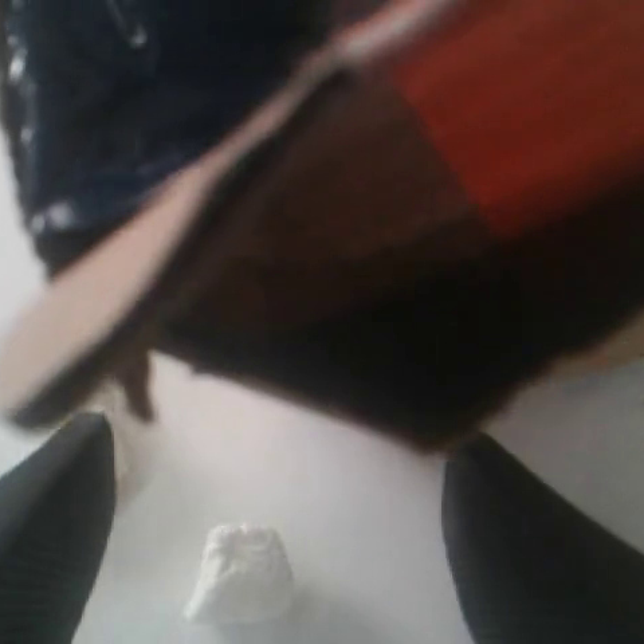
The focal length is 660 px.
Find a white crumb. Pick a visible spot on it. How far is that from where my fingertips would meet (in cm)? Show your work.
Where the fingertips would meet: pixel (280, 467), depth: about 12.0 cm
White crumb: pixel (239, 576), depth: about 14.6 cm
Ahead = object depth - fingertip depth = 14.6 - 12.0 = 2.6 cm
Right of the fingertips: about -0.9 cm
Down from the fingertips: about 3.1 cm
Total distance = sqrt(ahead^2 + right^2 + down^2) = sqrt(2.6^2 + (-0.9)^2 + 3.1^2) = 4.1 cm
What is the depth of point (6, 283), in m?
0.233
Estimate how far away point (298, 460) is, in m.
0.189
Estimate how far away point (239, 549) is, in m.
0.151
